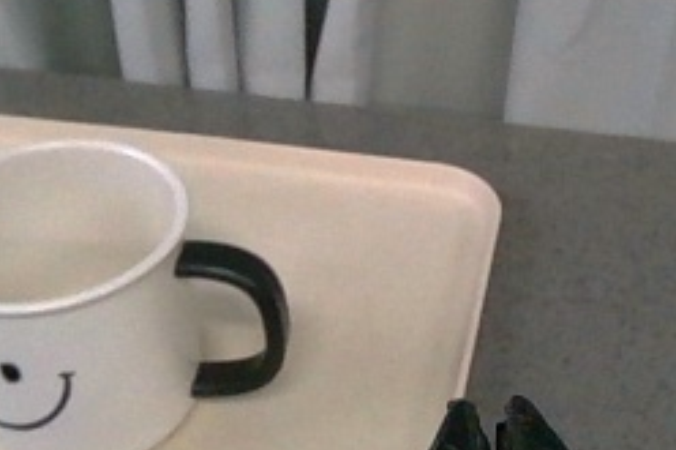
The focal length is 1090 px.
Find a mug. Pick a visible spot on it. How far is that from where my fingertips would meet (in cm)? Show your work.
Where the fingertips would meet: at (489, 434), depth ~ 10.0 cm
Mug: at (50, 257), depth ~ 40.6 cm
Forward = object depth - fingertip depth = 40.6 - 10.0 = 30.6 cm
Right of the fingertips ~ -14.0 cm
Down from the fingertips ~ 0.3 cm
Total distance = sqrt(forward**2 + right**2 + down**2) = sqrt(30.6**2 + (-14.0)**2 + 0.3**2) = 33.7 cm
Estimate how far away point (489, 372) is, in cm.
43.3
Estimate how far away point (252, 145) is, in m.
0.542
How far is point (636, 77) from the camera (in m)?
0.552
